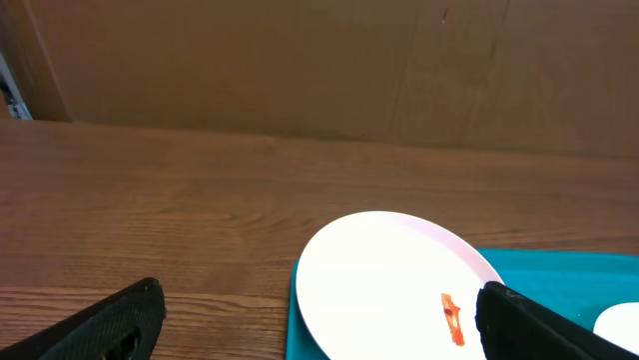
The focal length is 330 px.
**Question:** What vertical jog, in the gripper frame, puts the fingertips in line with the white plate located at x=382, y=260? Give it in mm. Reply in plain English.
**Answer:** In the gripper frame, the vertical correction needed to align with the white plate located at x=382, y=260 is 142mm down.

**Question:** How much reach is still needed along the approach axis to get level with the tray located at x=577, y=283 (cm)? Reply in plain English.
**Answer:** Moving straight along its axis, the tool tip reaches the level of the tray located at x=577, y=283 after 18.6cm.

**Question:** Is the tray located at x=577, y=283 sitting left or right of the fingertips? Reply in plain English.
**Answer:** From the hand's current position, the tray located at x=577, y=283 is to the right.

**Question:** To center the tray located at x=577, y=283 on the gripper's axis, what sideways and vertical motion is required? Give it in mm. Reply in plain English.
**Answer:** The in-plane displacement from the gripper axis to the tray located at x=577, y=283 amounts to 269mm to the right and 173mm down.

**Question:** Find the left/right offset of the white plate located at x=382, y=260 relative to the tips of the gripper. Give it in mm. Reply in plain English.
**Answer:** The TCP must translate sideways to align with the white plate located at x=382, y=260, by 61mm to the right.

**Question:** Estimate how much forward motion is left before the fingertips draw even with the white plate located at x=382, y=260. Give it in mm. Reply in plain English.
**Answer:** The approach depth from the fingertips to the white plate located at x=382, y=260 is about 186mm.

